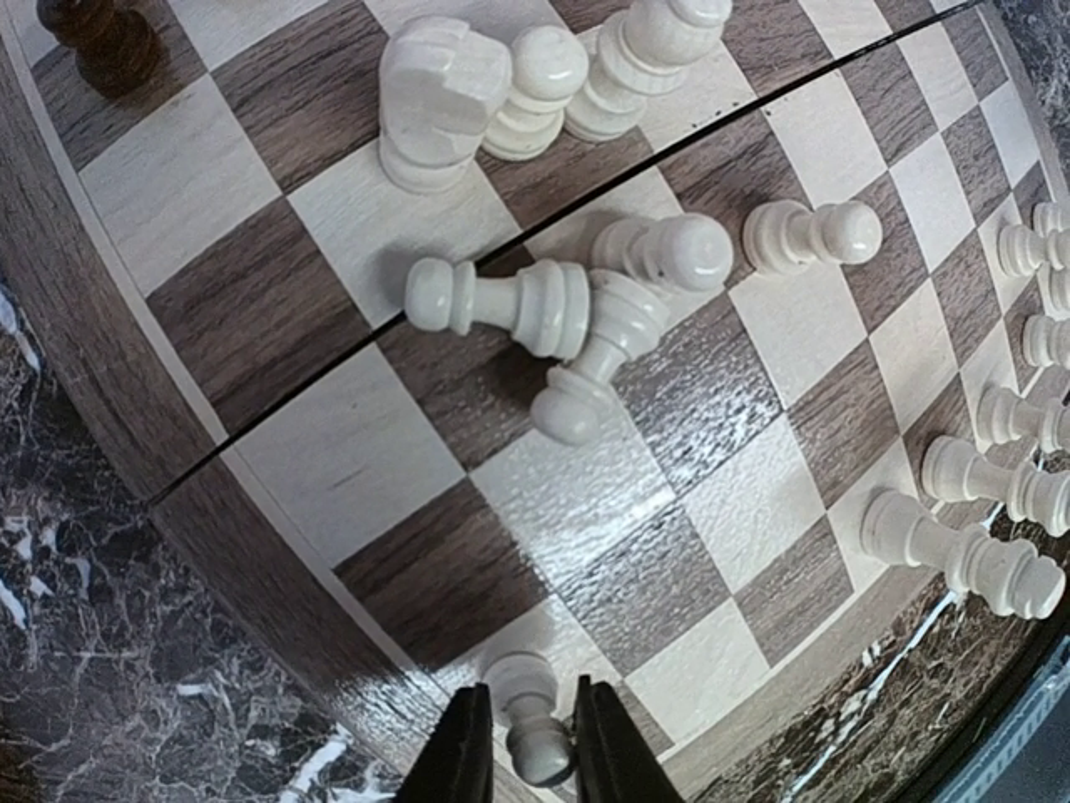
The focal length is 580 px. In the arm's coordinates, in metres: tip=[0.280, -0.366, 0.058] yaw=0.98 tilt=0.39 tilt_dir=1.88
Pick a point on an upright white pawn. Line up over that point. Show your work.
Upright white pawn: pixel (532, 711)
Where the gripper would land: (534, 708)
Offset right in the picture ≈ 0.000 m
Offset up in the picture ≈ -0.002 m
Picture right, in the arm's axes = (cos(yaw), sin(yaw)) = (cos(0.98), sin(0.98)) = (0.557, 0.830)
Picture up, in the arm's axes = (-sin(yaw), cos(yaw)) = (-0.830, 0.557)
Move = offset right × picture right + offset up × picture up = 0.000 × (0.557, 0.830) + (-0.002) × (-0.830, 0.557) = (0.002, -0.001) m
Goal = tip + move = (0.280, -0.366) + (0.002, -0.001) = (0.282, -0.367) m
Length of the move = √(0.002² + (-0.001)²) = 0.002 m
Lined up already (within 0.02 m)? 0.002 < 0.02, so yes
